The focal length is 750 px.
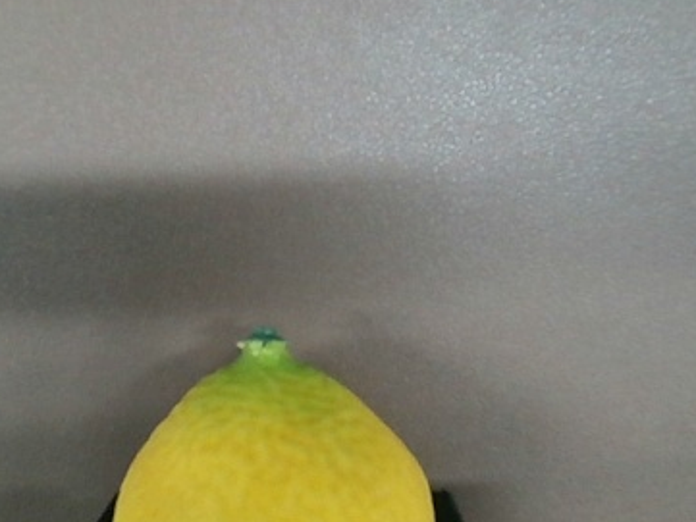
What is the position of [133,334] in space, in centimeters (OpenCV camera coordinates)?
(-4.5, 1.5, 15.4)

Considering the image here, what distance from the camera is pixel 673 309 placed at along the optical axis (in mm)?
157

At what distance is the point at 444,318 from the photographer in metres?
0.156

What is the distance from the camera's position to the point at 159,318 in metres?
0.154

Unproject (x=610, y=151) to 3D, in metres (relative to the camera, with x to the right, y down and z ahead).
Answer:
(0.053, -0.022, 0.152)

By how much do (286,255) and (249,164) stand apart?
0.020 m

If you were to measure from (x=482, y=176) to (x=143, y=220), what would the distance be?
70mm

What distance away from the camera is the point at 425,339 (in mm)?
157

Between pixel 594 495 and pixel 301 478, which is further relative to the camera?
pixel 594 495

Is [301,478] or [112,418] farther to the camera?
[112,418]

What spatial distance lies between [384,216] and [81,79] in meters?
0.067

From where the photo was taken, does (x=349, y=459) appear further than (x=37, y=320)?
No

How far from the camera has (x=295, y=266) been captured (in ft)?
0.504

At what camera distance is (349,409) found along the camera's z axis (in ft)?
0.436

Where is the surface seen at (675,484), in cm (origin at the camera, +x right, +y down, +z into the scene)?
(7.1, 4.9, 16.3)

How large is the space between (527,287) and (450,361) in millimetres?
22

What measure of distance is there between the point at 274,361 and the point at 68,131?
6.2cm

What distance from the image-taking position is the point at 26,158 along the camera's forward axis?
5.85 inches

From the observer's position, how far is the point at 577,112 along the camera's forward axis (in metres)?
0.151

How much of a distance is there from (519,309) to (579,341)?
0.015 m

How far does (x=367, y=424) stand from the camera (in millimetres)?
132
